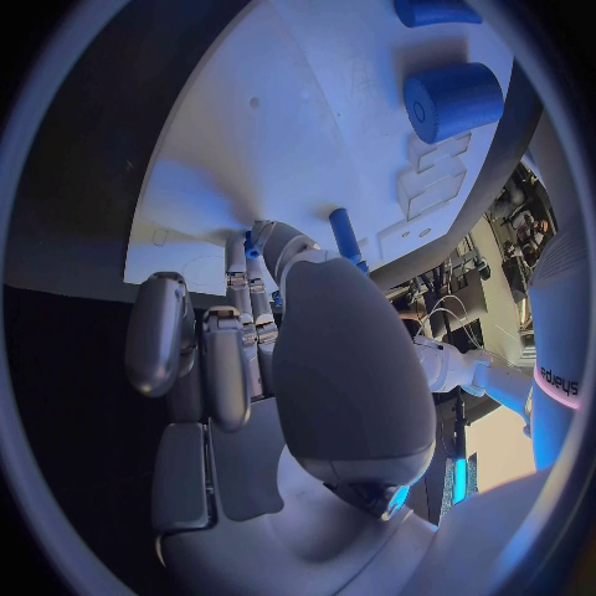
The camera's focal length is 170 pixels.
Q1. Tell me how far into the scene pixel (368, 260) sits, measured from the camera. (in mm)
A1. 262 mm, roughly.

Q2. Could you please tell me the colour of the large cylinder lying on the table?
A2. Blue.

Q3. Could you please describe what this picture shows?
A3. A wide-angle view shows a grey robotic hand reaching toward a pale table with several blue cylindrical objects on it, with cables and equipment in the background.

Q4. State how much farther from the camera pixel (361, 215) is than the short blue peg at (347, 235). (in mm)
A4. Around 37 mm, I think.

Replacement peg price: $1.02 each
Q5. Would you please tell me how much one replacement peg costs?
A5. $1.02

